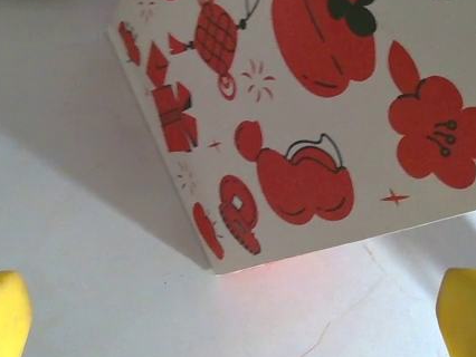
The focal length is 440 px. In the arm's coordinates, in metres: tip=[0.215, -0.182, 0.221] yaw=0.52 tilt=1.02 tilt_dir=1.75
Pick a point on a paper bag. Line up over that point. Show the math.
Paper bag: at (348, 38)
Spot straight below the gripper: (68, 336)
Offset right in the image ~ 0.059 m
Offset up in the image ~ 0.099 m
Image right, in the arm's axes = (cos(yaw), sin(yaw)) = (cos(0.52), sin(0.52)) = (0.868, 0.497)
Image up, in the arm's axes = (-sin(yaw), cos(yaw)) = (-0.497, 0.868)
Move = offset right * image right + offset up * image up = 0.059 * (0.868, 0.497) + 0.099 * (-0.497, 0.868) = (0.002, 0.115) m
Goal = tip + move = (0.215, -0.182) + (0.002, 0.115) = (0.217, -0.067) m
Length of the move = sqrt(0.002**2 + 0.115**2) = 0.115 m
Already lined up (within 0.02 m)? 0.115 >= 0.02, so no
